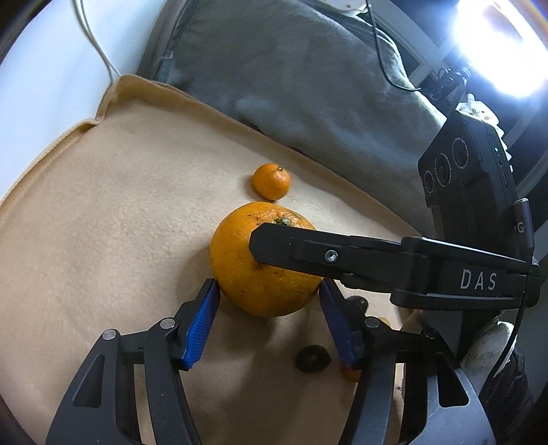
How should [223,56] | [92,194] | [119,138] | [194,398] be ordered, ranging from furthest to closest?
[223,56] → [119,138] → [92,194] → [194,398]

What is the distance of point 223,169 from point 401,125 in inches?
8.89

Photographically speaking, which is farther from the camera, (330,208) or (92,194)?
(330,208)

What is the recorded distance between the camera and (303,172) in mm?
260

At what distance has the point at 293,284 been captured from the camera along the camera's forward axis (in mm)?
103

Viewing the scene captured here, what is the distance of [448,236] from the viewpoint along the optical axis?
0.103m

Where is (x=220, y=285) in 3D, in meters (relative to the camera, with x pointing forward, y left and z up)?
(0.112, 0.028, -0.033)

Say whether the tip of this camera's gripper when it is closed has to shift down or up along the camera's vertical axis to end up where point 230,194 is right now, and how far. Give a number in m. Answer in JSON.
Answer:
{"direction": "up", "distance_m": 0.064}

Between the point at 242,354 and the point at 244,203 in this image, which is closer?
the point at 242,354

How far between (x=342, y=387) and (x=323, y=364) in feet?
0.133

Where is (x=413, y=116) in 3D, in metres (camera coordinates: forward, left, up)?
(0.197, -0.185, 0.143)

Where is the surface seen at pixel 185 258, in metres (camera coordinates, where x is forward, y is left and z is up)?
(0.133, 0.057, -0.021)

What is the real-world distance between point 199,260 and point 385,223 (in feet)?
0.962

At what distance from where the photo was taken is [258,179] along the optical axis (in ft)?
0.633

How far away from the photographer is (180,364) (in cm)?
6.0

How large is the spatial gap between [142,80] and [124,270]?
19.3cm

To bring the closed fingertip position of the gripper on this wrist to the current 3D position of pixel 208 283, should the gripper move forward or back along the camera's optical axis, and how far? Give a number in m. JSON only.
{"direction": "back", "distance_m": 0.022}

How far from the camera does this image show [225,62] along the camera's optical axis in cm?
18.3

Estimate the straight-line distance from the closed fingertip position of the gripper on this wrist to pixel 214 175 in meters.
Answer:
0.113

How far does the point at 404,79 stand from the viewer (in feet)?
0.554

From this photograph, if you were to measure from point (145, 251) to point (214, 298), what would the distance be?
58 mm

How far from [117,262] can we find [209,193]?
96 mm

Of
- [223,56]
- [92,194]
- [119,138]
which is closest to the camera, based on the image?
[92,194]

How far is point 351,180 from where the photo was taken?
27.8 cm

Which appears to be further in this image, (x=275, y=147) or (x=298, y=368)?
(x=275, y=147)

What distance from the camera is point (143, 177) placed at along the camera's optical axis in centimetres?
14.6

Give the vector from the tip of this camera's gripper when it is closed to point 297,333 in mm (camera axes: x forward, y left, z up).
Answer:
(13, -21, -45)
